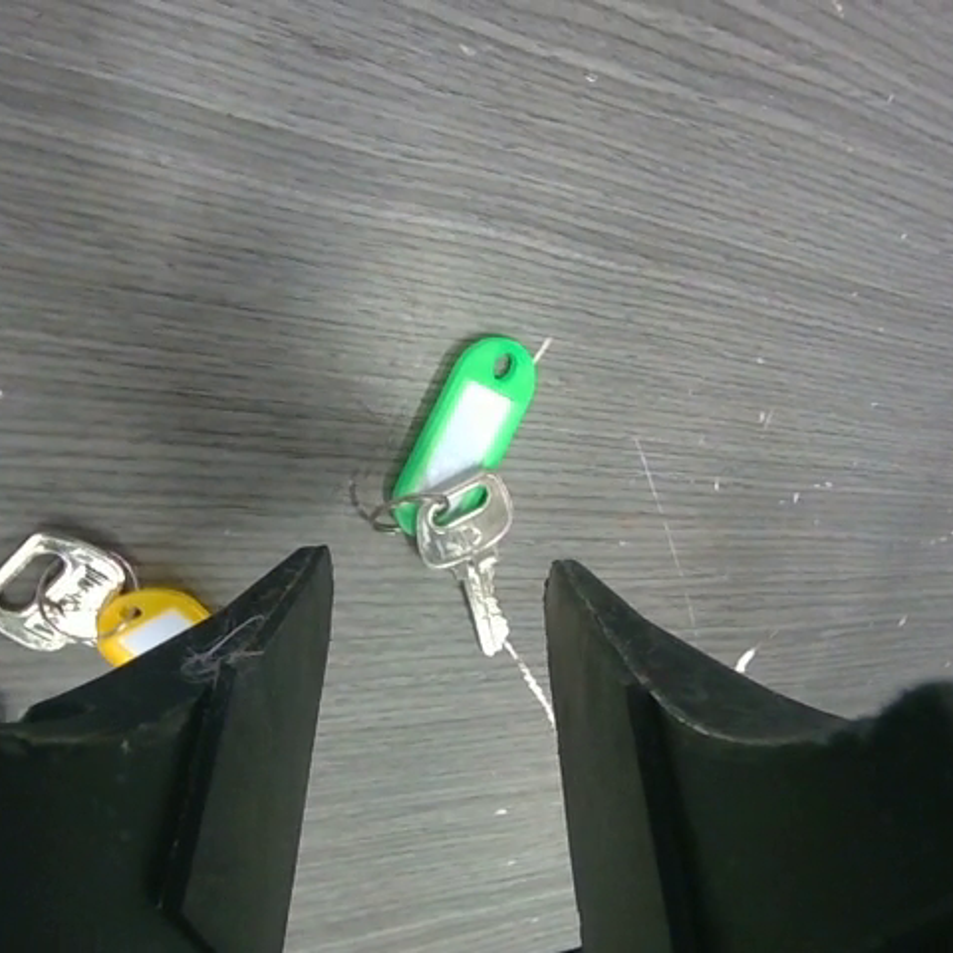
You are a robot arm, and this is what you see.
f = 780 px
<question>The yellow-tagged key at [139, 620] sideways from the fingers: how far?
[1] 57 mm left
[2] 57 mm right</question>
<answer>[1]</answer>
